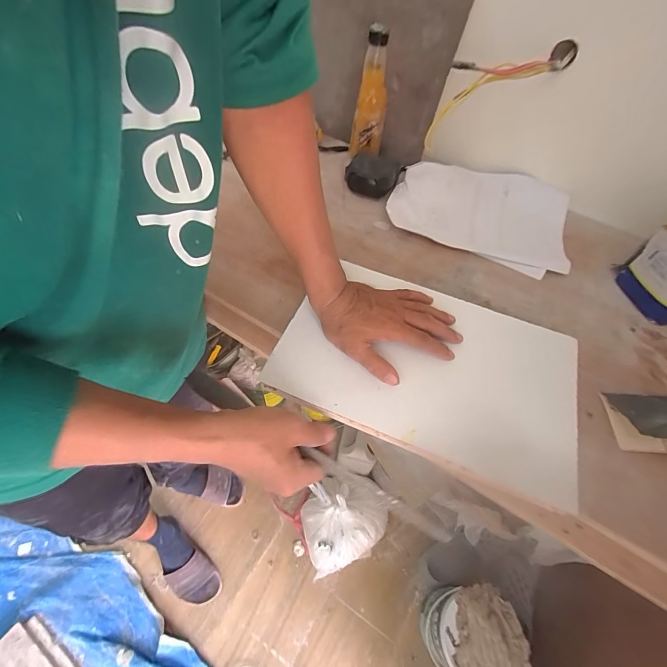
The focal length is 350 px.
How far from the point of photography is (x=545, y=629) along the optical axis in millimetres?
819

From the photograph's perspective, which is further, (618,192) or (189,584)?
(189,584)

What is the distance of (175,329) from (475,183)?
1.841ft

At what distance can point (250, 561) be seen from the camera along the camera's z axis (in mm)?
950

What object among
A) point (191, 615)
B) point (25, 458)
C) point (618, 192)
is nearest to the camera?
point (25, 458)

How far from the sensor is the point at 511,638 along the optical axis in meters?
0.73

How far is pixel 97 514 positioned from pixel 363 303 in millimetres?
513

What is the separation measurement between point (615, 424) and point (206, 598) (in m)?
0.98

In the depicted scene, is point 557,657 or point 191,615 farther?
point 191,615

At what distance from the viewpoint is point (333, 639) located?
2.879 ft

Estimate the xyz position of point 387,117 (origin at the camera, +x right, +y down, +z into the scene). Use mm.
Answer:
(95, -376, 613)

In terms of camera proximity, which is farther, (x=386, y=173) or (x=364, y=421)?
(x=386, y=173)

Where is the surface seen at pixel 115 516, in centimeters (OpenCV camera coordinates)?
(-35.4, 29.6, 57.0)

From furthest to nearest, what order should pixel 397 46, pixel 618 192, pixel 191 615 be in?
pixel 191 615
pixel 618 192
pixel 397 46

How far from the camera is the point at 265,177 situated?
1.027 feet

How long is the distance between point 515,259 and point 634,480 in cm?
32.3

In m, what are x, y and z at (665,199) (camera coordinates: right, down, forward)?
(0.540, -0.218, 0.572)

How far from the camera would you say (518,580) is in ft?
2.98

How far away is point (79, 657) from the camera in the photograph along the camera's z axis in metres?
0.81

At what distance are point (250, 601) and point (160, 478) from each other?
0.39 m

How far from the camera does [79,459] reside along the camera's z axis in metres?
0.25

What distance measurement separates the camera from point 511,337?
445 mm

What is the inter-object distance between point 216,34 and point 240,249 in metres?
0.32
